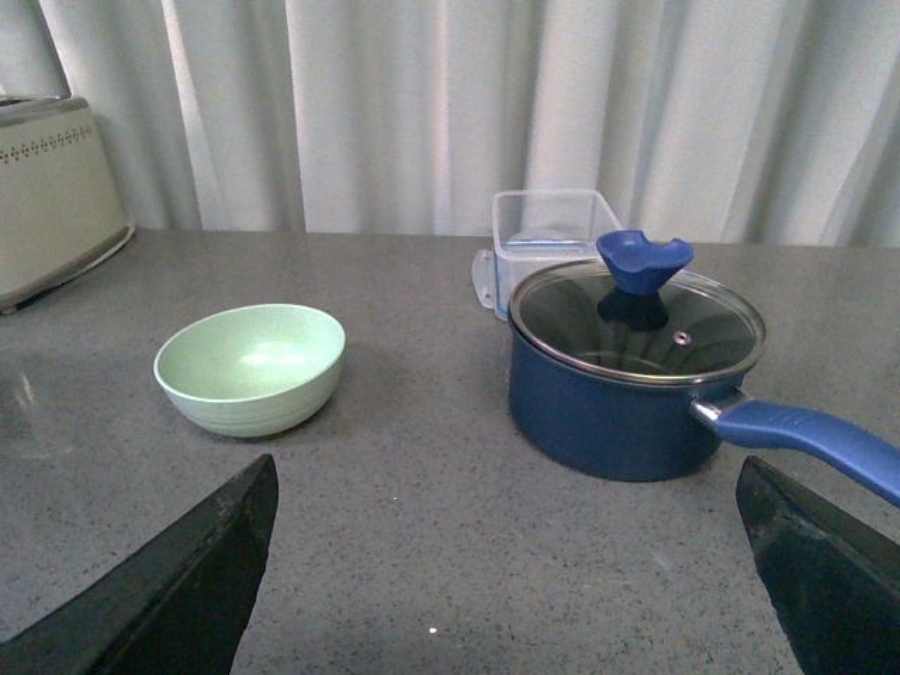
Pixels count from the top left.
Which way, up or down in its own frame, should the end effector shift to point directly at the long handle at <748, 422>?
For pointing at the long handle at <748, 422>, the required vertical shift in the gripper frame is down.
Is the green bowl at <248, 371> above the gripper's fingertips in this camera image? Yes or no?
Yes.
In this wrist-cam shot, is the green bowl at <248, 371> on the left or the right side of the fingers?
From the hand's current position, the green bowl at <248, 371> is to the left.
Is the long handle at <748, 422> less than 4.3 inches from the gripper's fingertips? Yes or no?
no
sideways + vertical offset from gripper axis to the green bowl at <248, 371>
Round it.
The in-plane displacement from the gripper axis to the green bowl at <248, 371> amounts to 18 centimetres to the left and 18 centimetres down.
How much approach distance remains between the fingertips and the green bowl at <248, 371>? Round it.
Along the tool axis, the green bowl at <248, 371> sits beyond the tool tip by 31 centimetres.
